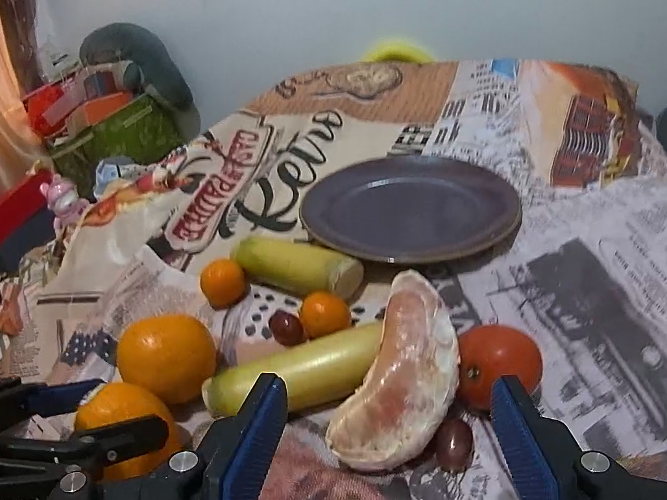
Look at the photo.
direction to move the tomato seen at (493, 351) to reach the peeled pomelo segment, left or right: left
the depth move for the tomato seen at (493, 351) to reach the dark purple plate seen at (399, 211), relative to the camera, is farther
toward the dark purple plate seen at (399, 211), the camera-relative depth direction for the peeled pomelo segment: farther
Toward the tomato seen at (493, 351), the dark purple plate seen at (399, 211) must move in the image in this vertical direction: down.
The peeled pomelo segment is the target; the vertical direction the dark purple plate seen at (399, 211) needs to travel in the image is down.
